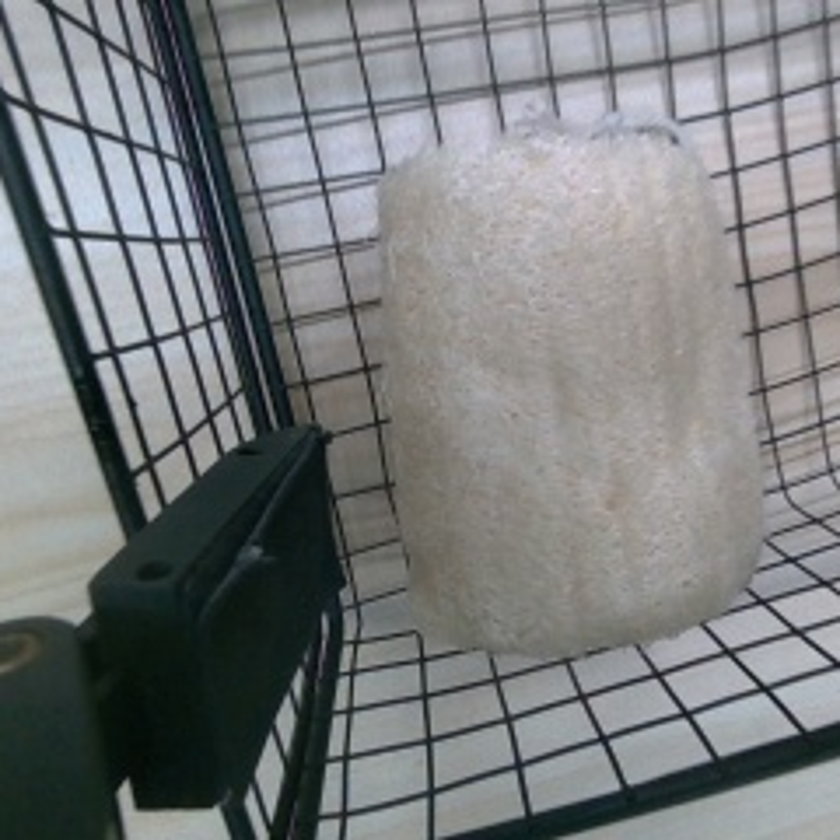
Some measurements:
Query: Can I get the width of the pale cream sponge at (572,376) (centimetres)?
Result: 6.0 centimetres
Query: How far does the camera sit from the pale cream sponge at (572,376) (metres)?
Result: 0.110 metres
